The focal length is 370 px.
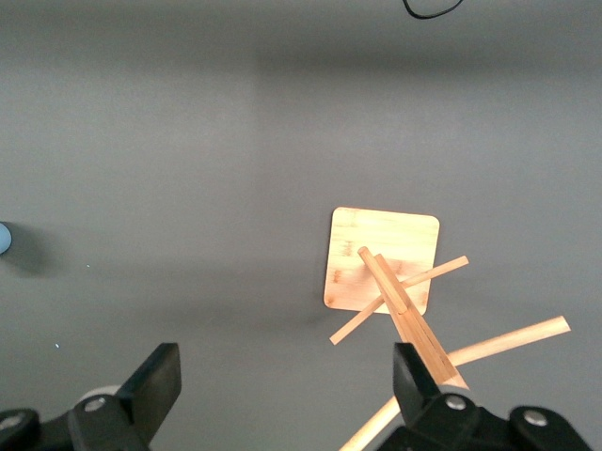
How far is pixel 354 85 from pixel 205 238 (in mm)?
325

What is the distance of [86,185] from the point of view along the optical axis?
1.874 feet

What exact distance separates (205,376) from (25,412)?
55.7 cm

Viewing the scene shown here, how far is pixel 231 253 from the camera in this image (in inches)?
22.78

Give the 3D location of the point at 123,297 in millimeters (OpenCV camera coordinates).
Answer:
(-298, 117, 598)

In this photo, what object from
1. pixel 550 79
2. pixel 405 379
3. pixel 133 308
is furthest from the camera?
pixel 133 308

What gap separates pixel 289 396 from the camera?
0.613 m

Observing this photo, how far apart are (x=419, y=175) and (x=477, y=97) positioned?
0.138m

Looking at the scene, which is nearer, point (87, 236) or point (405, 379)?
point (405, 379)

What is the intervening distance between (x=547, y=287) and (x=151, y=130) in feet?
2.170

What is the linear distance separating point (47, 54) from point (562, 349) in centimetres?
92.5

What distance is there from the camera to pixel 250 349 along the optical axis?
23.75 inches

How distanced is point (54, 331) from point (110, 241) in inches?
7.62

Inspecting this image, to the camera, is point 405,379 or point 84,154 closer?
point 405,379

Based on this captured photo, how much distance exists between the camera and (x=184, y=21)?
527mm

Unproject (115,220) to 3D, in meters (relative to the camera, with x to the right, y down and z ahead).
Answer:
(-0.301, -0.011, 0.578)

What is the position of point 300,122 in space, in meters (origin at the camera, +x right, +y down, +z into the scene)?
(-0.005, -0.156, 0.543)

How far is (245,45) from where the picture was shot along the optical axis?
1.734 ft

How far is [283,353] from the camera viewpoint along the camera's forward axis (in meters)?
0.602

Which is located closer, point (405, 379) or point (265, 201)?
point (405, 379)

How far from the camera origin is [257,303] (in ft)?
1.935

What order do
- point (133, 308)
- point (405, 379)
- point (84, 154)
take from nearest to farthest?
point (405, 379), point (84, 154), point (133, 308)

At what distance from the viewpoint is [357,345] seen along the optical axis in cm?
59.4
